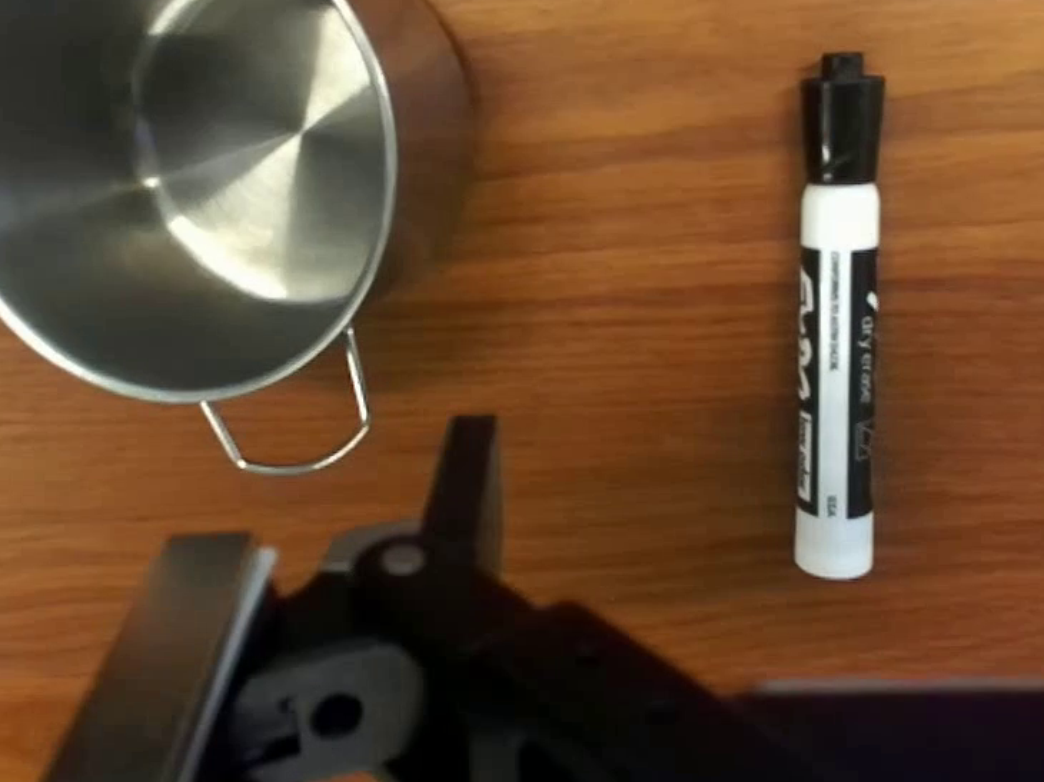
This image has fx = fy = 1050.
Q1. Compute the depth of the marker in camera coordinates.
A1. roughly 25.8 centimetres

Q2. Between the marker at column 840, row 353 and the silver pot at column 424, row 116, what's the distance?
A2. roughly 11.5 centimetres

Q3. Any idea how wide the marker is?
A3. roughly 1.9 centimetres

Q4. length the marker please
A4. roughly 13.3 centimetres

